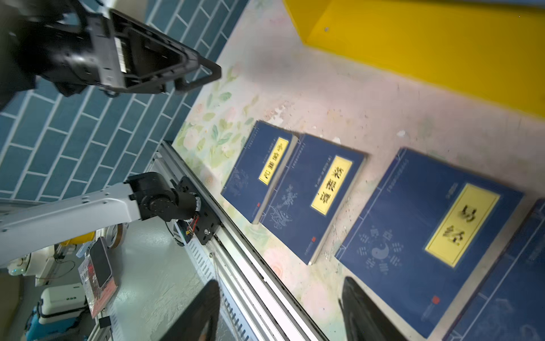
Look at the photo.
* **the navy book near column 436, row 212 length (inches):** 7
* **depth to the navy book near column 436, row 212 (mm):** 246
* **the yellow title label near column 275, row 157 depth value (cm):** 39
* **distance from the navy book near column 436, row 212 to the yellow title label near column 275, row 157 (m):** 0.26
